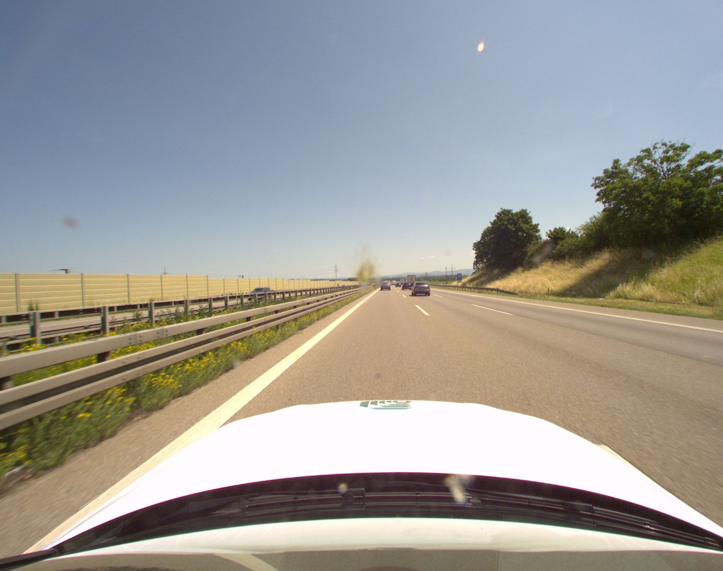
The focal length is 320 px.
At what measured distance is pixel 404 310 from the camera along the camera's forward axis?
1665cm

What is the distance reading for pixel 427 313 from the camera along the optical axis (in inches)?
585

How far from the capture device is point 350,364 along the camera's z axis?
5.88 metres

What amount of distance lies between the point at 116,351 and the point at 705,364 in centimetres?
915

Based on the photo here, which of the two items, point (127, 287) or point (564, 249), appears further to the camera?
point (564, 249)

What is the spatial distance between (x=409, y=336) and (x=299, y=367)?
3918 mm

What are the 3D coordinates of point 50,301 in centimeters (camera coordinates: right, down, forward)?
(-2552, 131, 2788)

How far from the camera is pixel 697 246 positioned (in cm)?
2082

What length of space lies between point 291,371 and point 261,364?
2.82 feet

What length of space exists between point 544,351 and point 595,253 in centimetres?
3368

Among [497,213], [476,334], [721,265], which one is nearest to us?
[476,334]

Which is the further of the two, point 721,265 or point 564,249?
point 564,249

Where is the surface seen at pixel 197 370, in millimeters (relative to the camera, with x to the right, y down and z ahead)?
(-2438, 1267, 4951)

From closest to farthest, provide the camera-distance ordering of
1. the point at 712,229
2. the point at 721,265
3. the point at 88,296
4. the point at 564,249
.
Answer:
the point at 721,265, the point at 712,229, the point at 88,296, the point at 564,249

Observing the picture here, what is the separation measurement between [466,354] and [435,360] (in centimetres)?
85

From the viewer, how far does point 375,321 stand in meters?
12.3

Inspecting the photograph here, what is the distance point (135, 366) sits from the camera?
414 centimetres

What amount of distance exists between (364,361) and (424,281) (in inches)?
1115

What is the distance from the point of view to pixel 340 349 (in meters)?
7.24

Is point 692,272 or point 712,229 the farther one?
point 712,229

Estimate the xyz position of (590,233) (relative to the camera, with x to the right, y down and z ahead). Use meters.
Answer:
(25.83, -5.79, 33.70)

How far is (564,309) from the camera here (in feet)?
50.8

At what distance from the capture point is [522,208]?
171 ft
